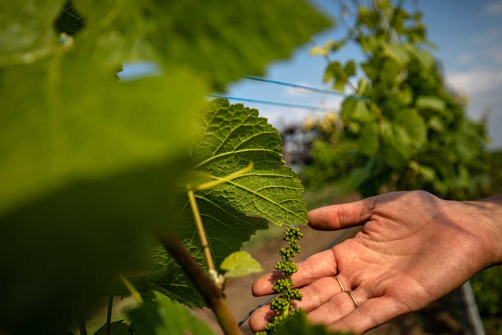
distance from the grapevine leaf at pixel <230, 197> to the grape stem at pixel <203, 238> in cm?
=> 6.3 centimetres.
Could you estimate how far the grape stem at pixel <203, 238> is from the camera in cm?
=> 26.1 centimetres.
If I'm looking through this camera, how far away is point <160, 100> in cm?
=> 14.2 centimetres.
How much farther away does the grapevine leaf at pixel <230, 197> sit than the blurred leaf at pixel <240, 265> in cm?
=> 7.9 centimetres.
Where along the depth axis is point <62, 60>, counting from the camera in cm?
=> 15.9 centimetres.
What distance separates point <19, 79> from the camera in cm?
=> 15.4 centimetres.
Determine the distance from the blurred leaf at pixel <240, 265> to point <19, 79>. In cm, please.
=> 15.5 centimetres.
